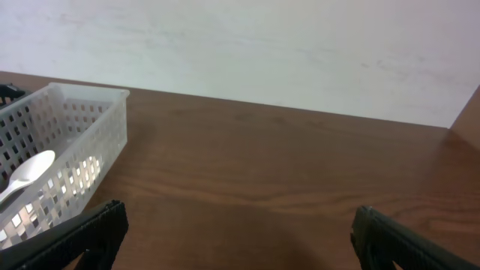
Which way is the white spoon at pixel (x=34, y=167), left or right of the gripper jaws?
It's left for the white spoon at pixel (x=34, y=167).
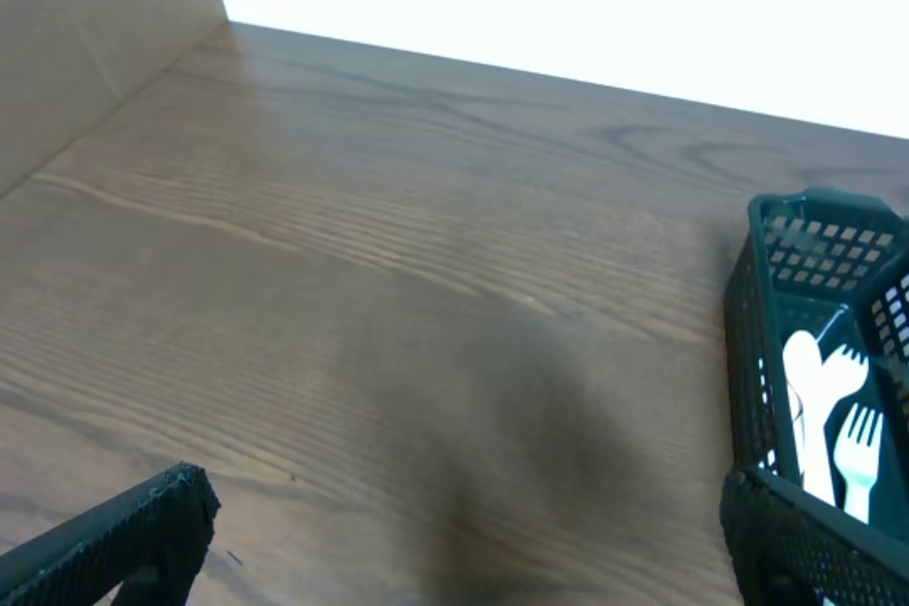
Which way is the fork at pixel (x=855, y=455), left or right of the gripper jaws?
It's right for the fork at pixel (x=855, y=455).
